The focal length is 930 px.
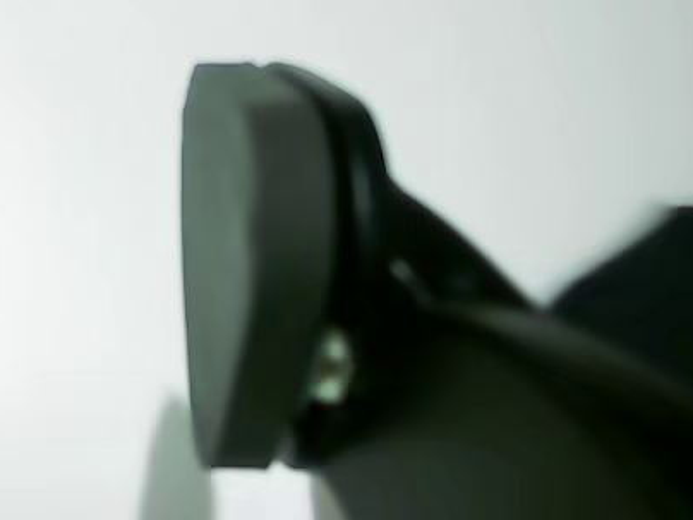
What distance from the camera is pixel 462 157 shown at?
0.238m

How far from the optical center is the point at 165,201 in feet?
0.785

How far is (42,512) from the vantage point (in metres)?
0.224

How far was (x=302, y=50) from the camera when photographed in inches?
9.67

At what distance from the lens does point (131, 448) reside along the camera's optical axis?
8.91 inches

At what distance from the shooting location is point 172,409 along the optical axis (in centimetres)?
22.8

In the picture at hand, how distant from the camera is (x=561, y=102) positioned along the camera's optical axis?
0.787ft

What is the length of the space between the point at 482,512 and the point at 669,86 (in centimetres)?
18.2

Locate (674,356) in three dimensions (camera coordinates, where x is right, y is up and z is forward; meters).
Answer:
(0.064, -0.019, 0.223)

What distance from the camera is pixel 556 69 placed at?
24.1cm

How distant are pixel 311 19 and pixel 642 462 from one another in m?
0.198

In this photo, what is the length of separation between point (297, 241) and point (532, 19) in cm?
17.6

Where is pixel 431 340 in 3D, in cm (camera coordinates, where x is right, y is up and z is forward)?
(0.6, -0.6, 8.2)

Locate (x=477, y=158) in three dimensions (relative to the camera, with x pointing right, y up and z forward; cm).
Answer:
(2.8, 2.4, 23.7)

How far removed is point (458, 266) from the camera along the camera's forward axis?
8.8 cm

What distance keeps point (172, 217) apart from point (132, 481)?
67 mm
